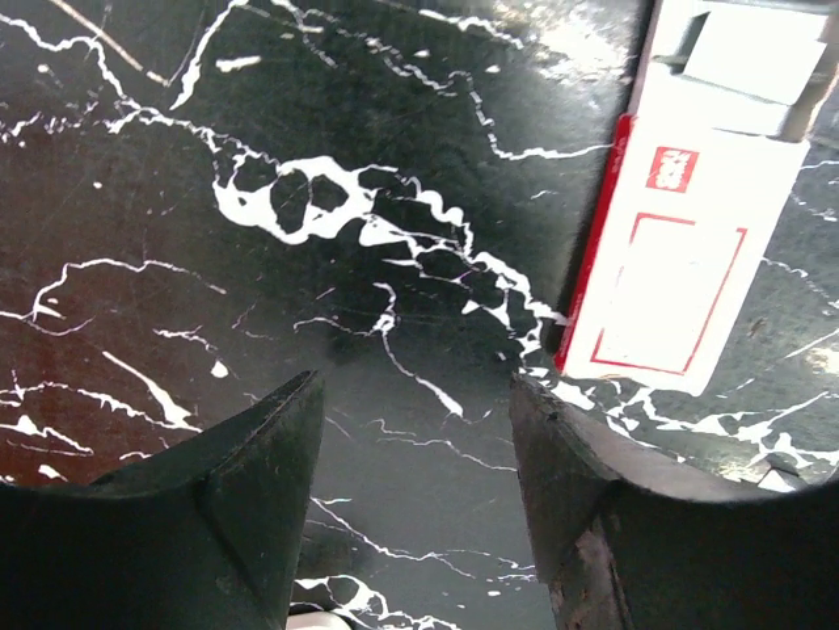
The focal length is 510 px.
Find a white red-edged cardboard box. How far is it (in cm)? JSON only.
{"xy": [695, 193], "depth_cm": 11.7}
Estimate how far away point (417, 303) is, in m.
0.15
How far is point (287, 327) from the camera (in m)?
0.16
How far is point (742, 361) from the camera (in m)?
0.15
